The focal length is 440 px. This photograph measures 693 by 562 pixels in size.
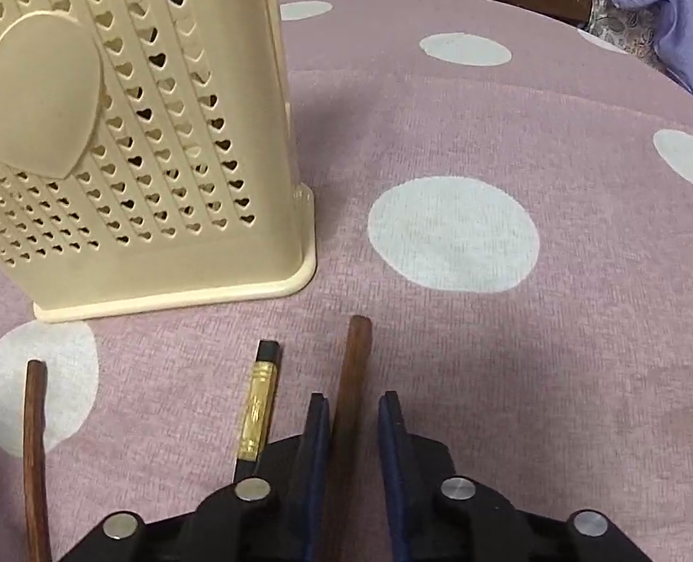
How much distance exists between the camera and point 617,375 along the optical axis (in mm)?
127

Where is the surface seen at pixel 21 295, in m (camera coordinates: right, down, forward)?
(-0.161, 0.006, 0.172)

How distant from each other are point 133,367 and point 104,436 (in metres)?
0.028

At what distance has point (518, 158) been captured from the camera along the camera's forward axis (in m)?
0.199

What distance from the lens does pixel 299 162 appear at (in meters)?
0.207

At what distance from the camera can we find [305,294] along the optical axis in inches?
6.23

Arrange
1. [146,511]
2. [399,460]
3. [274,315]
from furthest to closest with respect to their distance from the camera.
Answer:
[274,315] > [146,511] > [399,460]

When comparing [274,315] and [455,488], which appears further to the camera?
[274,315]

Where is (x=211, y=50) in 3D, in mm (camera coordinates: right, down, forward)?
(-30, -52, 84)

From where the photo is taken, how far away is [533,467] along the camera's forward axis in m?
0.113

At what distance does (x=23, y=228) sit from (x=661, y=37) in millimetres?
676

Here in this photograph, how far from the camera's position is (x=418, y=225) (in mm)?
175

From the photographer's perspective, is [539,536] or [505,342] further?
[505,342]

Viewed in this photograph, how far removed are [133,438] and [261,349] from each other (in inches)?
2.16

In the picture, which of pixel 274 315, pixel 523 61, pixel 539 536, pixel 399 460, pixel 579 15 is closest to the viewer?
pixel 539 536

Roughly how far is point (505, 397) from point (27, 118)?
0.530 ft

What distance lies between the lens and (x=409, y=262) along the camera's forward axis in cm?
16.3

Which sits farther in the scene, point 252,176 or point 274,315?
point 274,315

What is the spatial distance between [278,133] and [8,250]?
11.2 centimetres

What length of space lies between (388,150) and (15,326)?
20.1 centimetres

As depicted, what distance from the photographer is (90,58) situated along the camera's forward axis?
0.078 metres

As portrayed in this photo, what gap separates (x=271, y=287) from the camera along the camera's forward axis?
0.156m

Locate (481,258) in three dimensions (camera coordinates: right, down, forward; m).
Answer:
(0.052, -0.009, 0.162)
